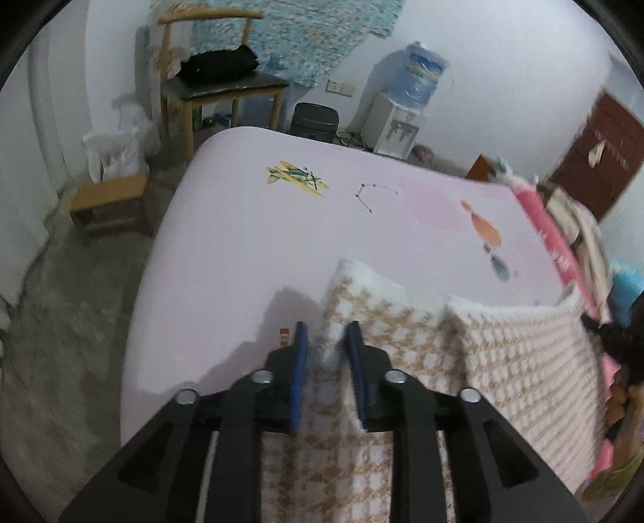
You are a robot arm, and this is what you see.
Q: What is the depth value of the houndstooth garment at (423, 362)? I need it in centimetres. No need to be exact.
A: 15 centimetres, roughly.
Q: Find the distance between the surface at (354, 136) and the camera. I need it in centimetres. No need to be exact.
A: It's 138 centimetres away.
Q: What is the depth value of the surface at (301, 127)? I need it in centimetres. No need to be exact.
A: Maybe 102 centimetres.
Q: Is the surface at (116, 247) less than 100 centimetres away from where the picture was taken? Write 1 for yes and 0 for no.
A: 1
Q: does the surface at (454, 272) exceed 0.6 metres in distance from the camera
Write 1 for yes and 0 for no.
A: 0
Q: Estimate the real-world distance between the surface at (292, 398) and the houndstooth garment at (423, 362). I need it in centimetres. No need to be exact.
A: Estimated: 11 centimetres.
